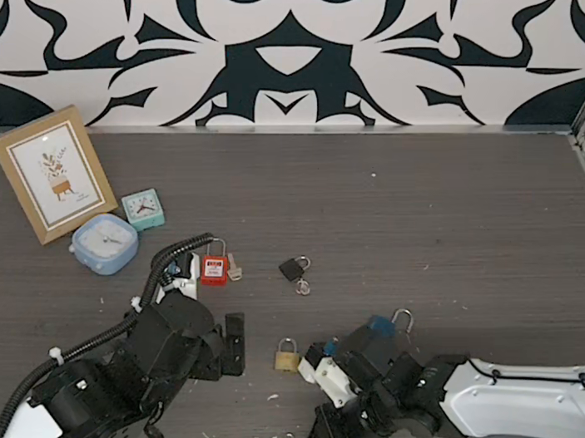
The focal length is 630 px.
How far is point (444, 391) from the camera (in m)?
0.634
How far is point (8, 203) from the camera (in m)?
1.023
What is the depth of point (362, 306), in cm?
99.6
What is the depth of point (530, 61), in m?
1.174
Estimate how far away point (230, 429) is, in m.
0.876
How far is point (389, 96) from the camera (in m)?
1.238
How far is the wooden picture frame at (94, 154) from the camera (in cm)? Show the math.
Actual span ≈ 19.0 cm
Edges: (72, 103), (117, 206)
Span in the image = √((117 - 72)² + (206 - 103)²) = 112 px
Distance from the camera = focal length × actual span / span in the image = 630 × 19.0 / 112 = 106.9 cm
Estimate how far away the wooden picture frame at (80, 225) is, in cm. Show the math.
Actual span ≈ 13.8 cm
Edges: (42, 244), (117, 206)
Span in the image = √((117 - 42)² + (244 - 206)²) = 84 px
Distance from the camera = focal length × actual span / span in the image = 630 × 13.8 / 84 = 103.5 cm
